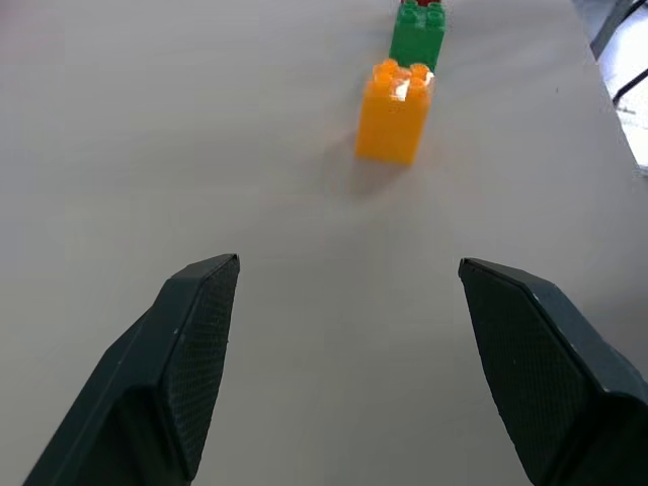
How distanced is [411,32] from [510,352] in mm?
240

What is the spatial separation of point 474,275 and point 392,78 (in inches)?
5.39

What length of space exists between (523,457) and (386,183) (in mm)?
149

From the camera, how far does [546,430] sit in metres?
0.065

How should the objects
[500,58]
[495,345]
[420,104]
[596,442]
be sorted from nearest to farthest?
[596,442], [495,345], [420,104], [500,58]

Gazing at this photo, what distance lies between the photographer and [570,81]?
0.264 metres

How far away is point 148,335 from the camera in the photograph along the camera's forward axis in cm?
6.3

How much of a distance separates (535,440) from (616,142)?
223 millimetres

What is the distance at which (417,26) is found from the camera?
0.252 meters

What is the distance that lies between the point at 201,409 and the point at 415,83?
17.7 cm

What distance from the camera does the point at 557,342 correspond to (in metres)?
0.063

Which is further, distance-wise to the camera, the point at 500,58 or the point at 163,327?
the point at 500,58

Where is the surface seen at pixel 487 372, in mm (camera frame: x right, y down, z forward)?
(34, 27, 83)

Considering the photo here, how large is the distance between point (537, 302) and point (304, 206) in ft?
0.437

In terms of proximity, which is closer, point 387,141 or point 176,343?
point 176,343

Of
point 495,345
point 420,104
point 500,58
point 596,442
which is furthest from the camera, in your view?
point 500,58

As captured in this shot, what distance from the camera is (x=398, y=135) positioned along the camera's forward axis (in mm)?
206

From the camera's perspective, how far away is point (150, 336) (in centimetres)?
6.3

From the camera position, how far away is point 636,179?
20.4 cm

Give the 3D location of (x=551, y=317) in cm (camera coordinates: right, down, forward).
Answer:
(3.8, 1.2, 6.7)

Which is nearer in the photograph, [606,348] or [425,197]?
[606,348]

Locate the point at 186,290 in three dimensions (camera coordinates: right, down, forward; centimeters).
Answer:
(-2.5, 0.8, 7.2)

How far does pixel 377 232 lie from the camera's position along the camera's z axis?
0.181m
